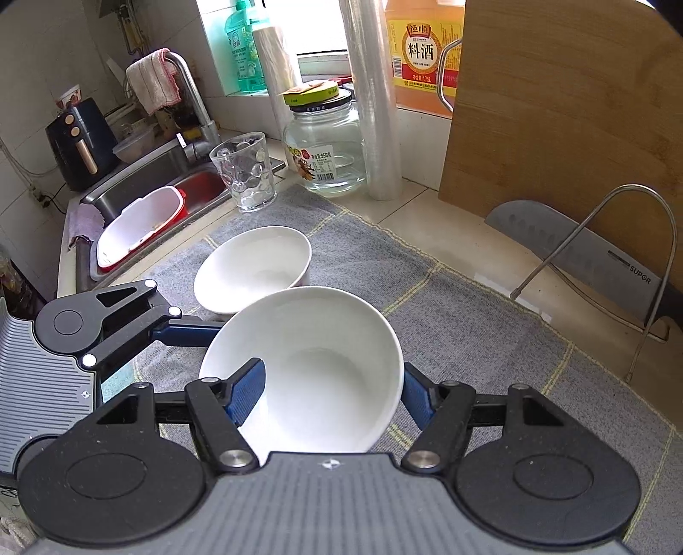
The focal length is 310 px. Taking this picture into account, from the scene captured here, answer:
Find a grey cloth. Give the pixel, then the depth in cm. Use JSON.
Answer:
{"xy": [448, 316], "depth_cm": 26.0}

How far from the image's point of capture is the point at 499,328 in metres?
0.242

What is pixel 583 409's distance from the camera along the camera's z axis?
174 millimetres

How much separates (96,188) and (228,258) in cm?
82.9

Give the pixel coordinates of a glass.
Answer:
(246, 175)

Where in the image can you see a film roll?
[376,98]

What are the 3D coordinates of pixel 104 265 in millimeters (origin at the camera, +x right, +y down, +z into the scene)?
(-381, -39, 444)

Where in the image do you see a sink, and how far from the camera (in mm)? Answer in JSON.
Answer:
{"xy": [119, 194], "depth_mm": 799}

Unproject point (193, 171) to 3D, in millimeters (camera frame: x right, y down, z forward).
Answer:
(-296, -257, 621)

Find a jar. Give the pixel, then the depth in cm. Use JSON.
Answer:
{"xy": [325, 150], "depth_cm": 36.9}

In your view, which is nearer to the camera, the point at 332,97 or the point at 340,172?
the point at 332,97

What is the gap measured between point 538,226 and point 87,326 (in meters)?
0.325

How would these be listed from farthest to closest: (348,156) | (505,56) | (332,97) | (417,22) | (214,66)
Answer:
(214,66) > (348,156) > (332,97) > (417,22) > (505,56)

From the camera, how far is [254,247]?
30.6cm

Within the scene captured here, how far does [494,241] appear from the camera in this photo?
1.025ft

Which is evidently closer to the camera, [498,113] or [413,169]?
[498,113]

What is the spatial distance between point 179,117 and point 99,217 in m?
0.394

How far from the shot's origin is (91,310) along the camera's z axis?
14.9cm

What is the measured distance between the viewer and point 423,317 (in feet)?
0.871

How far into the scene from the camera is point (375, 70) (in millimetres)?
279

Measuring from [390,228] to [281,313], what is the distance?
0.791 ft

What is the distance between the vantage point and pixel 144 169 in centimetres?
82.6
